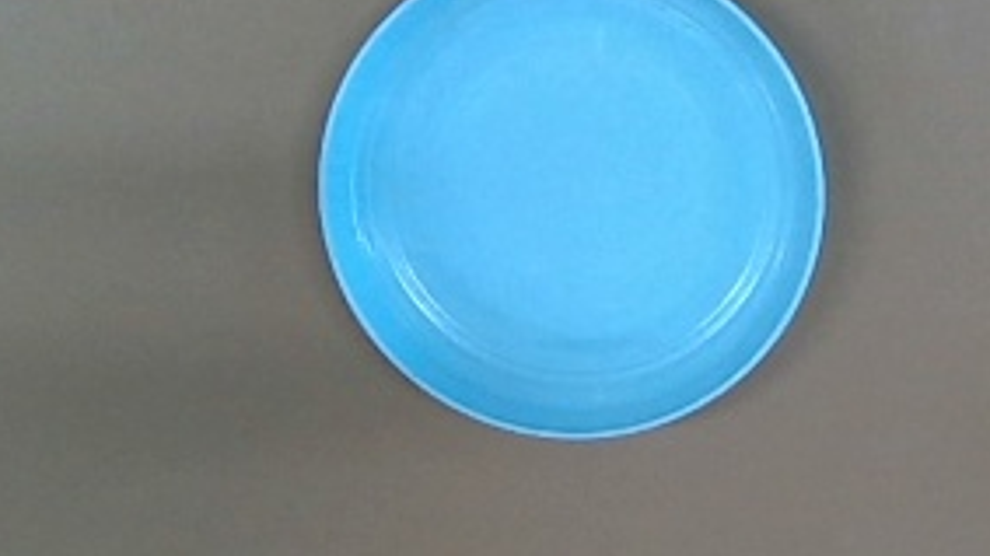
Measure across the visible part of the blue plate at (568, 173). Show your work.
Real size ≈ 19.7 cm
Edges: (320, 190), (823, 190)
Size in pixels = 823 − 320 = 503 px
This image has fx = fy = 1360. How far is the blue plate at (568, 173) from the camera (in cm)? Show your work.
Distance from the camera = focal length × real size / size in pixels = 1360 × 19.7 / 503 = 53.3 cm
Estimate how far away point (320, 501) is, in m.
0.58
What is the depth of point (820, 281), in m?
0.56
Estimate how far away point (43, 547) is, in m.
0.59
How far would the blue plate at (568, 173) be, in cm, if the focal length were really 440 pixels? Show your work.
Distance from the camera = focal length × real size / size in pixels = 440 × 19.7 / 503 = 17.2 cm
